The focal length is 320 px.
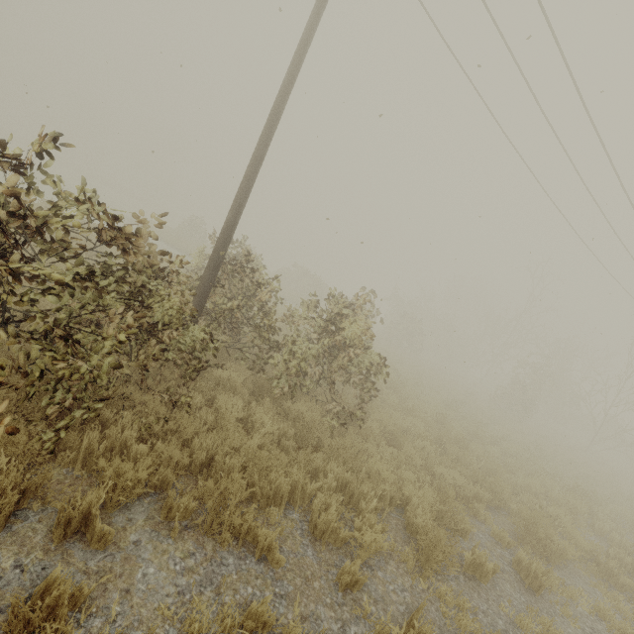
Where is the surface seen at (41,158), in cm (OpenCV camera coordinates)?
(-255, -146, 293)

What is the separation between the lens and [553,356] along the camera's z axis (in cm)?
2652

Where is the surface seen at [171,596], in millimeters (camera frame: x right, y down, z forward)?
(-1206, 2326, 2635)

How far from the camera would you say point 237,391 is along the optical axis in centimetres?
624

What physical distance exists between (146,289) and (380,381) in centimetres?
957

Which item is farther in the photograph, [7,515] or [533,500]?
[533,500]

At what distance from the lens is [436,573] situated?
4.38 metres

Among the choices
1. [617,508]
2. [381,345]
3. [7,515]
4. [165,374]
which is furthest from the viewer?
[381,345]

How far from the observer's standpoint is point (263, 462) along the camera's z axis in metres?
4.24

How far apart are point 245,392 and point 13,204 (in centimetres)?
445

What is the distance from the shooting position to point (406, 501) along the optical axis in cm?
543

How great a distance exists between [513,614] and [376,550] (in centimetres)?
240

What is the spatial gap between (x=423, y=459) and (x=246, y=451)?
5046 mm

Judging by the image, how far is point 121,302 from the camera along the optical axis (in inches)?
155

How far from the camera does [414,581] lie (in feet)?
13.0

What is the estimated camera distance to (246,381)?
6.84m

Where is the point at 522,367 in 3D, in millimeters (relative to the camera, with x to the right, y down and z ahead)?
(16353, 3980, 25219)

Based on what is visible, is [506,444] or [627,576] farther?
[506,444]

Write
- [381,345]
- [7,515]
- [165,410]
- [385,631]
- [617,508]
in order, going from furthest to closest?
[381,345] > [617,508] > [165,410] > [385,631] > [7,515]

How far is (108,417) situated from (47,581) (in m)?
2.15

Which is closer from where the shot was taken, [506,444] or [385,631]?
[385,631]

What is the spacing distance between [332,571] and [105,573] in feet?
7.57

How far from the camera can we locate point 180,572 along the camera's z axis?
9.34 feet
